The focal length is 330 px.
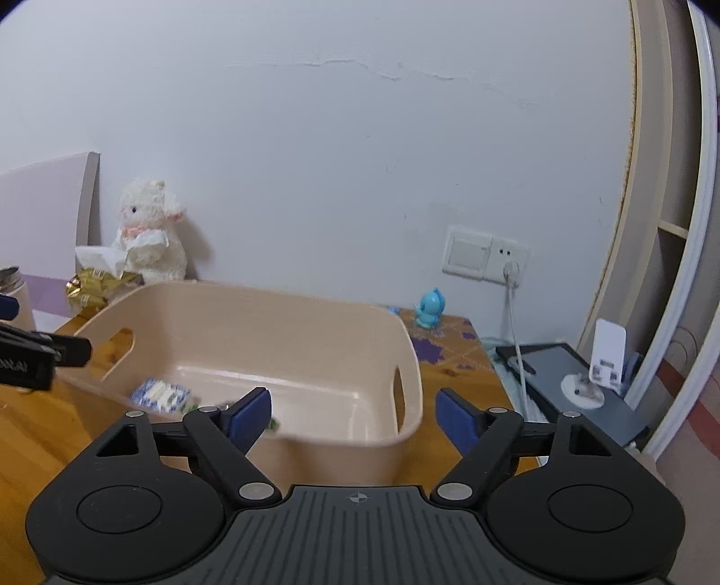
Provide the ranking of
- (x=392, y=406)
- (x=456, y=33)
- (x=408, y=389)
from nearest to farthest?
(x=408, y=389)
(x=392, y=406)
(x=456, y=33)

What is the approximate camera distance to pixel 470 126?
20.17 inches

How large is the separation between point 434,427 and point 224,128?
1.990ft

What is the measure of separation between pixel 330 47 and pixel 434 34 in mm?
191

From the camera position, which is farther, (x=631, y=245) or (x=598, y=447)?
(x=631, y=245)

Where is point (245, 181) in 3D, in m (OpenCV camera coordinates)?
(-0.206, -0.253, 0.573)

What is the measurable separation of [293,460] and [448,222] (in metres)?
0.526

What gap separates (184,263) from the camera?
0.597m

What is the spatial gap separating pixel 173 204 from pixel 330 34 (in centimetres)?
41.7

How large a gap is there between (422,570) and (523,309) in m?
0.714

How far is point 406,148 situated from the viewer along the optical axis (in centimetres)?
54.0

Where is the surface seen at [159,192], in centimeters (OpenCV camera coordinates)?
(-35.3, -22.3, 50.6)

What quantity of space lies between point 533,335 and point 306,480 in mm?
653

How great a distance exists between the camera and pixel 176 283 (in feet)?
1.138

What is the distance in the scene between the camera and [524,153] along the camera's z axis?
20.61 inches

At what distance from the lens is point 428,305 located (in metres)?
0.578

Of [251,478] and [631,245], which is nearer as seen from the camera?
[251,478]

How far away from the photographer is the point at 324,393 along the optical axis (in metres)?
0.390

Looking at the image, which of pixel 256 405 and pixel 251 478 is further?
pixel 256 405

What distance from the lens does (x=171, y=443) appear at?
3.12 inches

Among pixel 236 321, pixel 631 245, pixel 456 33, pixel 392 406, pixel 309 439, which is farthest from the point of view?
pixel 631 245

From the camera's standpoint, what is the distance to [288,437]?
6.95 inches

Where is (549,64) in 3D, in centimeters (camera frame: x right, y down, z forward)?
(37.6, -48.7, 43.4)
